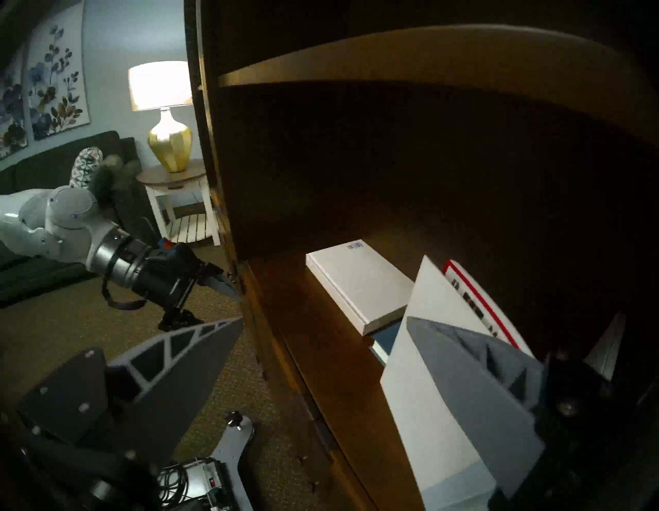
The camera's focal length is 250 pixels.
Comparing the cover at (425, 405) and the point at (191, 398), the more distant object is the cover at (425, 405).
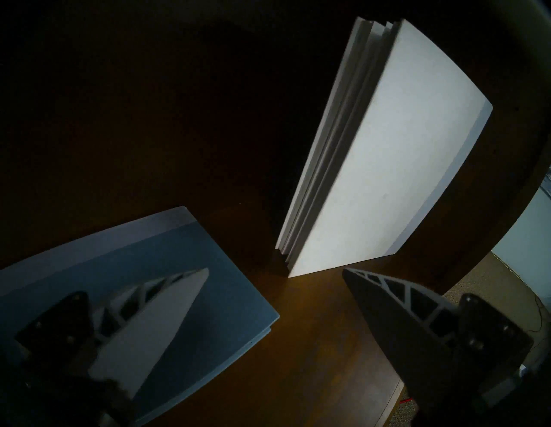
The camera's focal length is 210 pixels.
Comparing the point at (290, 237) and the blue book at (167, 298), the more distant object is the point at (290, 237).
